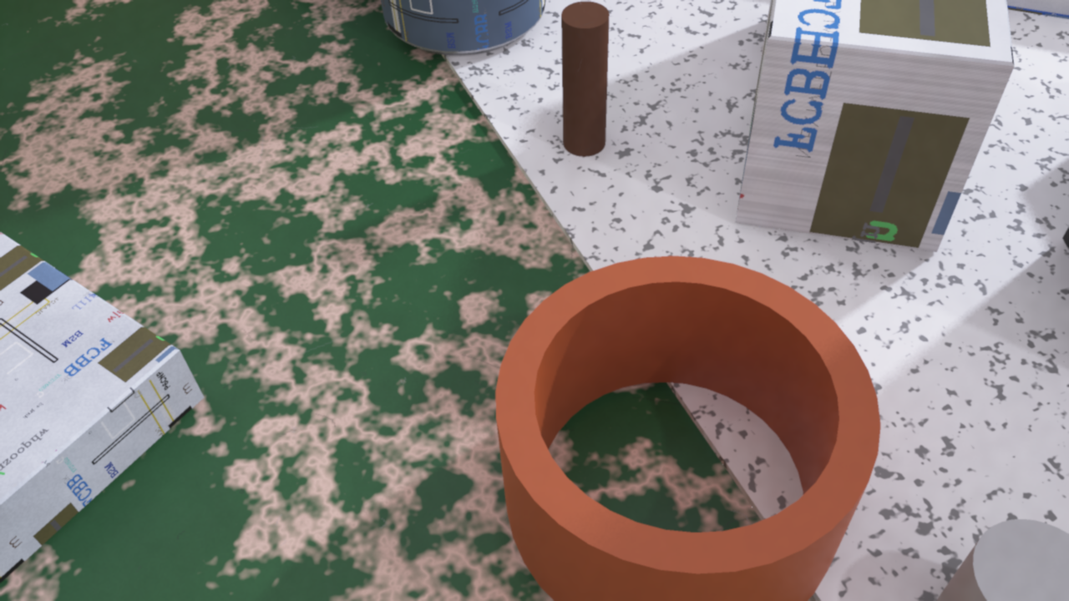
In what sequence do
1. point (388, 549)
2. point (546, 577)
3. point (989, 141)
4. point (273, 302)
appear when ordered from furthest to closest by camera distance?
point (989, 141), point (273, 302), point (388, 549), point (546, 577)

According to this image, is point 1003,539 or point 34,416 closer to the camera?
point 1003,539

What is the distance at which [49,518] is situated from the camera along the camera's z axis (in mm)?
274

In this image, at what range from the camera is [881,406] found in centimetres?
29.5

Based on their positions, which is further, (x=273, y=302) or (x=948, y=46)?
(x=273, y=302)

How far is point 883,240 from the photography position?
1.102ft

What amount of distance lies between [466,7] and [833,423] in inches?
9.46

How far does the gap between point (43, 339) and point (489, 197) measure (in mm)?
159

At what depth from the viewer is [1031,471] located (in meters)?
0.278

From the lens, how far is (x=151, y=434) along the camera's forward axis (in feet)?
0.966

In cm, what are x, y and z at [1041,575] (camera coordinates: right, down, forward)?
(11.8, 6.4, 22.3)

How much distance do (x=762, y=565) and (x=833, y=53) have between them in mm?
156

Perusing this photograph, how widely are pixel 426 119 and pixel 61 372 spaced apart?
0.176m

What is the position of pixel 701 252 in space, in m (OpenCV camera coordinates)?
(0.059, -0.017, 0.339)

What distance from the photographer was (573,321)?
10.30 inches

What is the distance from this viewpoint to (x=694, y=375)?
0.977ft

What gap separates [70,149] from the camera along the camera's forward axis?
15.40 inches
